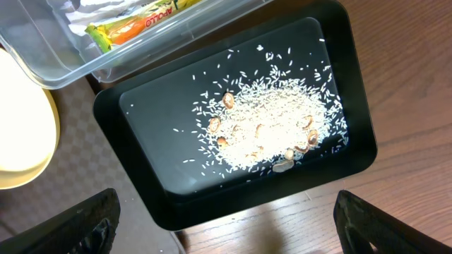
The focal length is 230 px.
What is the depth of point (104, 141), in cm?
29.0
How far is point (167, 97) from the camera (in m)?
0.273
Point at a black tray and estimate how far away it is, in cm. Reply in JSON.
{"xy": [186, 200], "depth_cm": 31.5}
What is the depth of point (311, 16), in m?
0.243
